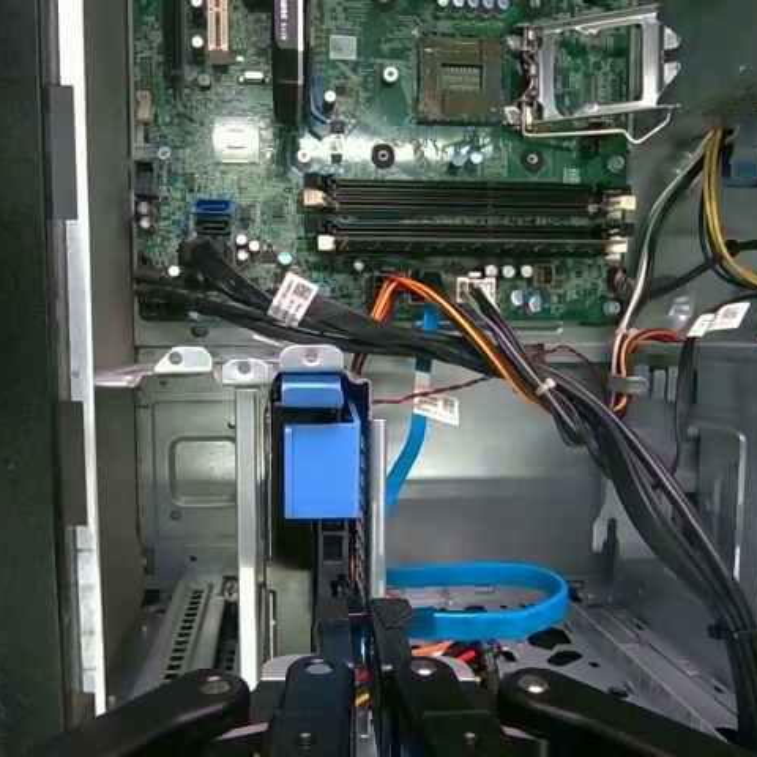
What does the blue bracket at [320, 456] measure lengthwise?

4.0 cm

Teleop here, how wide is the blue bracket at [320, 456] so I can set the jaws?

2.1 cm

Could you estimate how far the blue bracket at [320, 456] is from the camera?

17.2 cm

